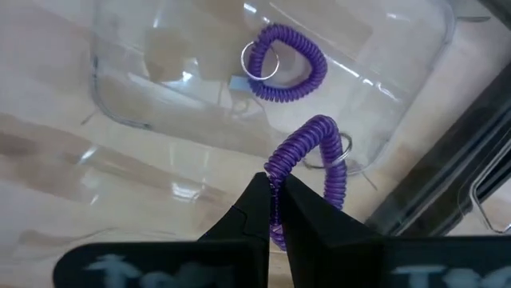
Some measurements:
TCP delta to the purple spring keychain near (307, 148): right 11mm, up 16mm, forward 2mm
